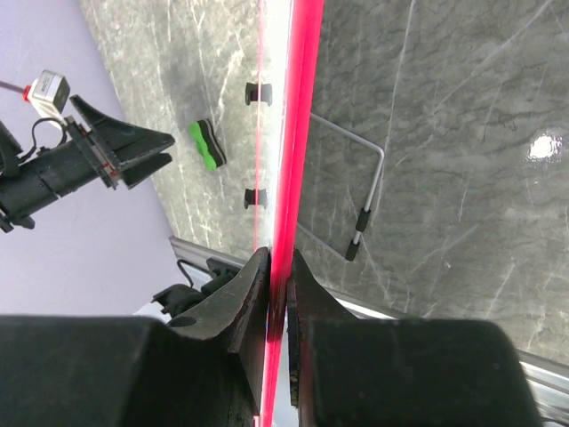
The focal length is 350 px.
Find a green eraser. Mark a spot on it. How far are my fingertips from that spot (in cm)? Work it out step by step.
Where the fingertips would meet: pixel (279, 255), depth ≈ 14.9 cm
Green eraser: pixel (200, 129), depth ≈ 50.2 cm
Ahead = object depth − fingertip depth = 50.2 − 14.9 = 35.3 cm
Right of the fingertips ≈ -12.6 cm
Down from the fingertips ≈ -13.7 cm
Total distance = √(ahead² + right² + down²) = √(35.3² + (-12.6)² + (-13.7)²) = 39.9 cm
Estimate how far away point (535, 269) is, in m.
0.262
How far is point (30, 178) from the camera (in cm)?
40.7
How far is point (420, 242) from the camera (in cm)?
32.9
